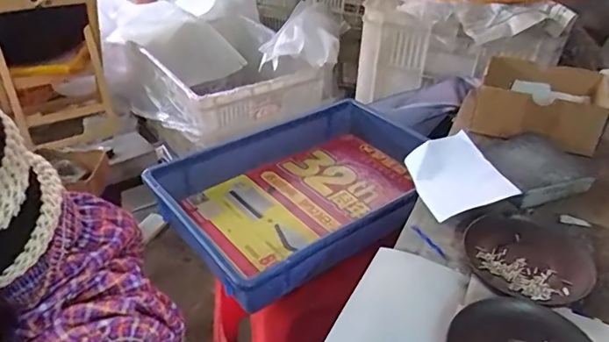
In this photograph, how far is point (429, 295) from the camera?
436 millimetres

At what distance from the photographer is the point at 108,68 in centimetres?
162.2

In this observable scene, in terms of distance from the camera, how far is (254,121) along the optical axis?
141.2 cm

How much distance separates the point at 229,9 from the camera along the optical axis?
5.767ft

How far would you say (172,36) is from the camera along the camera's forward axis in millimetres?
1703

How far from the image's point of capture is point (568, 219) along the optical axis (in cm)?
53.6

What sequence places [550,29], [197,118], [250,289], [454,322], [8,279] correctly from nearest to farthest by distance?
[8,279], [454,322], [250,289], [550,29], [197,118]

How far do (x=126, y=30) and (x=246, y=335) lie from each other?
121.8 cm

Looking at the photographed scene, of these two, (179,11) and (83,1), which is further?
(179,11)

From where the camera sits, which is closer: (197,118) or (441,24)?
(441,24)

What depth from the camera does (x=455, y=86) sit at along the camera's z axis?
3.303 ft

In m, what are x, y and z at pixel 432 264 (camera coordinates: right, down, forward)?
(0.121, 0.088, 0.468)

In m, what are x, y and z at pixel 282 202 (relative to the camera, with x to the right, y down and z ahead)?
(-0.035, 0.049, 0.783)

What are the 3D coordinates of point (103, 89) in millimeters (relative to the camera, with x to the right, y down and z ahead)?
(-652, -266, 1602)

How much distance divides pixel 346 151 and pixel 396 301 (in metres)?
0.501

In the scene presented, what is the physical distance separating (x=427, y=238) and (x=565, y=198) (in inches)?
7.41

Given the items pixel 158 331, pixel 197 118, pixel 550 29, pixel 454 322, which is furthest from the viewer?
pixel 197 118

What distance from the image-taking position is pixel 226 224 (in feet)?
2.432

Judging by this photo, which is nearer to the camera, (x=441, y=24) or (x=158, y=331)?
(x=158, y=331)

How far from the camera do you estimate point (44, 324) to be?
314mm

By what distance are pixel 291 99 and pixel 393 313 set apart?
105.7cm

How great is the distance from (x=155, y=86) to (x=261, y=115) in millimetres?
330

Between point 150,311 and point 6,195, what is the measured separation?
11.6 centimetres
